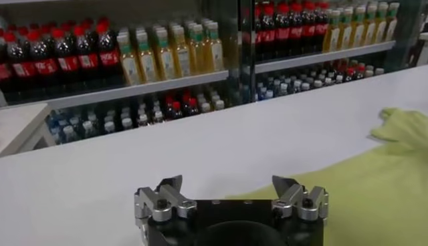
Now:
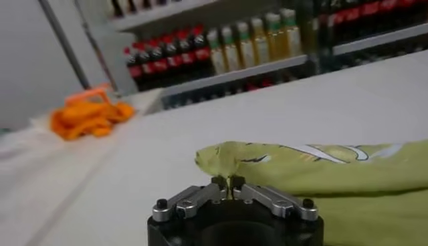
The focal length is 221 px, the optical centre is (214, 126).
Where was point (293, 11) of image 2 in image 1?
[216, 24]
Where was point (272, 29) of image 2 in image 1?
[194, 40]
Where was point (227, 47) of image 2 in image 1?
[142, 53]
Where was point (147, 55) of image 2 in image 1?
[23, 52]
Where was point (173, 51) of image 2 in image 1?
[66, 50]
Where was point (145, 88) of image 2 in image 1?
[19, 98]
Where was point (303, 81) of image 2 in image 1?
[242, 109]
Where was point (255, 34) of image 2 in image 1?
[175, 42]
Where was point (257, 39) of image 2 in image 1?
[178, 49]
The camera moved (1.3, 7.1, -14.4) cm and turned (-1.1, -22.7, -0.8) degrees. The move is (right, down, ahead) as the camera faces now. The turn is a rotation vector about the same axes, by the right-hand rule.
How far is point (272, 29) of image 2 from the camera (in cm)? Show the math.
In image 1: (194, 40)
Lens distortion: small
Corrected for the turn = (194, 40) rotated by (1.1, 22.7, 0.8) degrees = (285, 31)
Shift in x = 285 - 272 = 13 px
Pixels from centre = 285 - 214 = 71 px
Depth = (focal length * move right - pixels from centre * move ahead) / shift = (221 * 1.3 - 71 * (-14.4)) / 13 = (287.3 - (-1022.4)) / 13 = 1309.7 / 13 = 100.7 cm
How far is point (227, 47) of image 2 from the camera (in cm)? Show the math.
In image 1: (142, 53)
Lens distortion: small
Corrected for the turn = (142, 53) rotated by (1.1, 22.7, 0.8) degrees = (233, 51)
Shift in x = 233 - 227 = 6 px, too small to triangulate
Depth ~ 104.7 cm
